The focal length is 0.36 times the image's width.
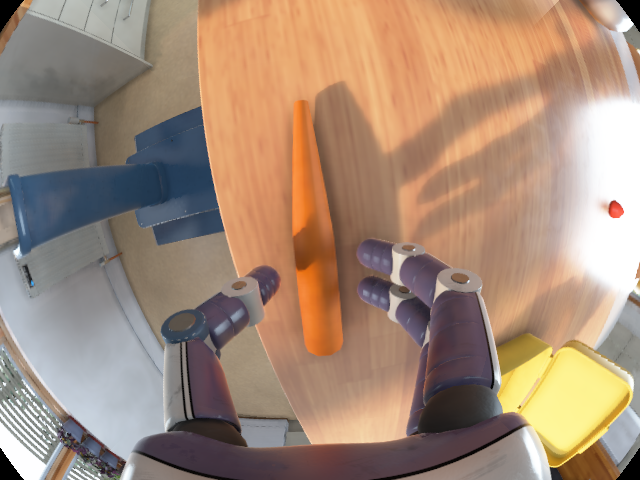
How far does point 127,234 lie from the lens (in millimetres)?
1059

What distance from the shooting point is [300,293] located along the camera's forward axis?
138 mm

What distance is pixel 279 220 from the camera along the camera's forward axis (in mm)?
143

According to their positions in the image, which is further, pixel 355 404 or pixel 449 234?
pixel 355 404

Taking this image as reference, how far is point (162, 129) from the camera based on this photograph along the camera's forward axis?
2.374 ft

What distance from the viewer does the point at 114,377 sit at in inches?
31.42

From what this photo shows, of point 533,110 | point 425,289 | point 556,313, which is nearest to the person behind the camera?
point 425,289

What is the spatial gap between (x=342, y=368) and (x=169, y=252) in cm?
125.8

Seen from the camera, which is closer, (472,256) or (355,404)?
(472,256)

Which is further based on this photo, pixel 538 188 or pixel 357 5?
pixel 538 188

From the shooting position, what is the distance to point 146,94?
0.827 metres

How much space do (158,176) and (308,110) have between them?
2.755ft

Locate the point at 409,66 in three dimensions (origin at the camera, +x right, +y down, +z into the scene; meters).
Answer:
(0.059, -0.114, 0.113)

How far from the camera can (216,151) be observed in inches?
5.07

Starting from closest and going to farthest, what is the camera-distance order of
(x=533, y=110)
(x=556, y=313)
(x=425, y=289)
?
1. (x=425, y=289)
2. (x=533, y=110)
3. (x=556, y=313)

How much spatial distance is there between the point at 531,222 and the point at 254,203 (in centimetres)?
23.3

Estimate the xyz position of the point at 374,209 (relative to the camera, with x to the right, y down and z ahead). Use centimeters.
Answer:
(3.5, -1.9, 14.2)

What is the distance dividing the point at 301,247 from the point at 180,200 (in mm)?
828

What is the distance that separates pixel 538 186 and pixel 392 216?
15.3 cm

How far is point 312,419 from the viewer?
212 mm

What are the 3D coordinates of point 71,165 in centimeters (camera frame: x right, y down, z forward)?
(-133.3, -40.0, 65.9)

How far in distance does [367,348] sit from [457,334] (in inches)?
5.74

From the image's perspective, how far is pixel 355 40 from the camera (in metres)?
0.108
